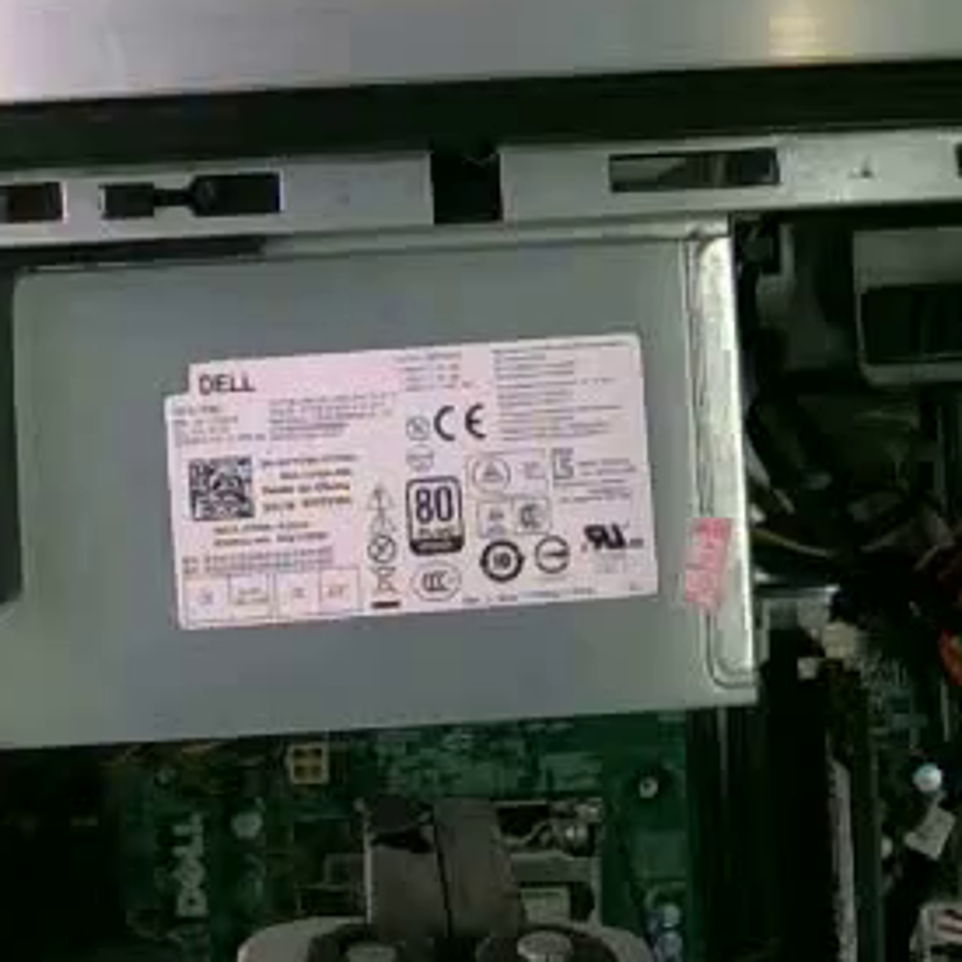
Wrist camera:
Input: What is the maximum extent of the white sticker at x=425, y=477 in inches?
Output: About 3.0 inches
Input: How wide is the white sticker at x=425, y=477, for grasping purposes in inches?
Output: About 1.7 inches
Input: What distance separates the white sticker at x=425, y=477 from the camera in inches?
Output: About 8.8 inches
